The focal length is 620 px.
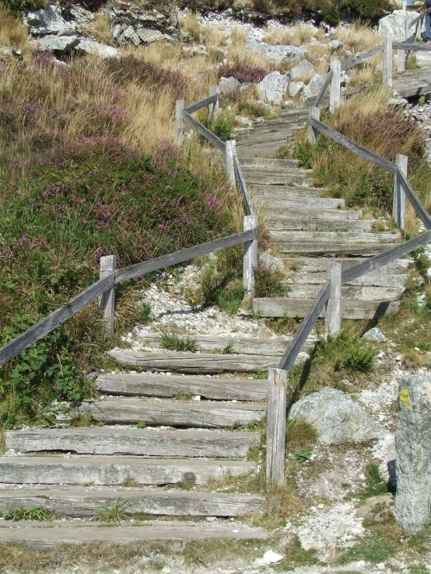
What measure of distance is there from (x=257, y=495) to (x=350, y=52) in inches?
694

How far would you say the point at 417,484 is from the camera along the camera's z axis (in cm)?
409

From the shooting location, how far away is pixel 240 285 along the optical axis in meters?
7.59

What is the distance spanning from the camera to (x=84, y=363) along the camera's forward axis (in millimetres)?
5840

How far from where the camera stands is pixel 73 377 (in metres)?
5.73

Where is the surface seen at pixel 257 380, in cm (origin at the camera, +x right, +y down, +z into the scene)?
(39, 89, 588)

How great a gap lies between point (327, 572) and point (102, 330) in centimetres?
324

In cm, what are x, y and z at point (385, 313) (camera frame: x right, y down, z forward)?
(194, 30, 713)

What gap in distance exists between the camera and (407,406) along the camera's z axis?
13.4 feet

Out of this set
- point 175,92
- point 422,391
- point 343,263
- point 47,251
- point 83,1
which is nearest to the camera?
point 422,391

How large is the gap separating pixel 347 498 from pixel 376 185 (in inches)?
245

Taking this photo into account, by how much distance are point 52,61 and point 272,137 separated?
16.2ft

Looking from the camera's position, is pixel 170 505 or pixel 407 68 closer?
pixel 170 505

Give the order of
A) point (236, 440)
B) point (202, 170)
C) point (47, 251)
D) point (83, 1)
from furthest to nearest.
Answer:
1. point (83, 1)
2. point (202, 170)
3. point (47, 251)
4. point (236, 440)

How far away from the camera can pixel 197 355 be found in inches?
244

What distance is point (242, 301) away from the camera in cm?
740

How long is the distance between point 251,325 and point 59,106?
5.99 meters

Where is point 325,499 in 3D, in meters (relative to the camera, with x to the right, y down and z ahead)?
(0.82, 1.57, 4.62)

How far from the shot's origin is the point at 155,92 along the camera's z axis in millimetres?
13008

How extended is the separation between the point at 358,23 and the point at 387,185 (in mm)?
14937

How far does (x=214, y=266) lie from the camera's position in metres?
7.91

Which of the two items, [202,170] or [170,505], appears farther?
[202,170]

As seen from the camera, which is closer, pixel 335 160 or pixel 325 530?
pixel 325 530
